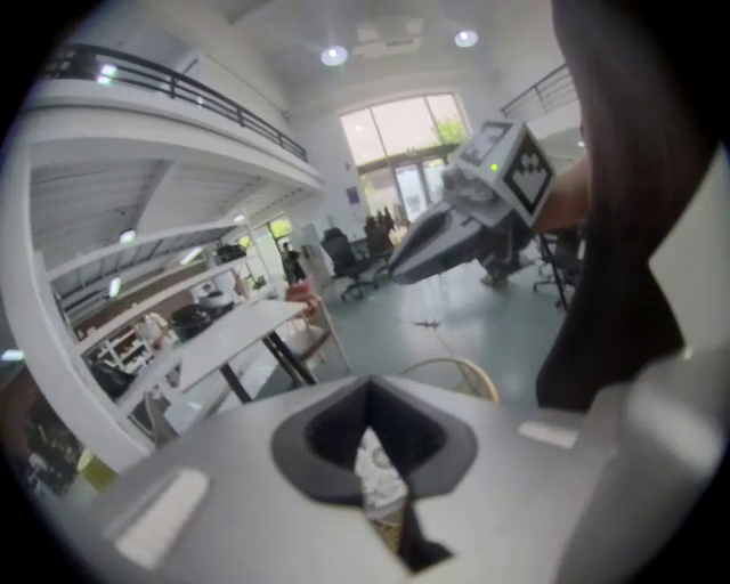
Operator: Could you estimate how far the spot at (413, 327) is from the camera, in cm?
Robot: about 181.3 centimetres
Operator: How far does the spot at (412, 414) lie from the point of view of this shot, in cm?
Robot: about 7.0 centimetres
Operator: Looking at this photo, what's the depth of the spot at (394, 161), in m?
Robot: about 3.634 metres
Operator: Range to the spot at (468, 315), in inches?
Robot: about 66.0 inches
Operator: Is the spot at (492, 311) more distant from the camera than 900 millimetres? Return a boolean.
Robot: true
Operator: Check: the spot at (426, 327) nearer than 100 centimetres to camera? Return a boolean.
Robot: false
